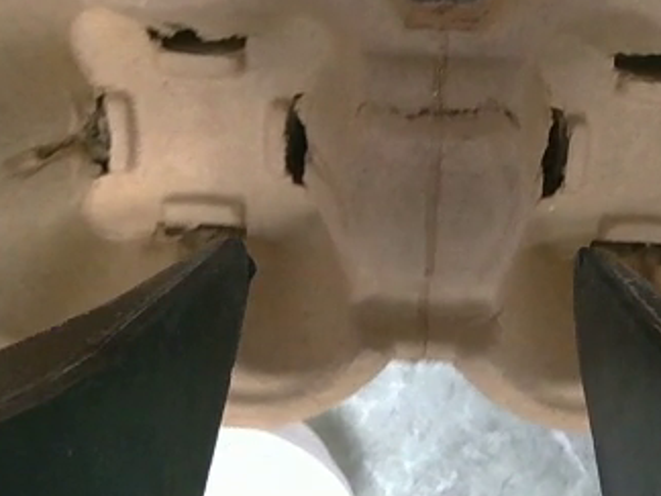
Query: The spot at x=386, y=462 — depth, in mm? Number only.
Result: 267
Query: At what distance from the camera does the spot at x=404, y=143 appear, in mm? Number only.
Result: 153
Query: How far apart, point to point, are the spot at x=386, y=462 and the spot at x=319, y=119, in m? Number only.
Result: 0.133
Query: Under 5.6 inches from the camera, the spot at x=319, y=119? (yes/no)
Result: no
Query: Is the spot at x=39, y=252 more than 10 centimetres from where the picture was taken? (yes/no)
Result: yes
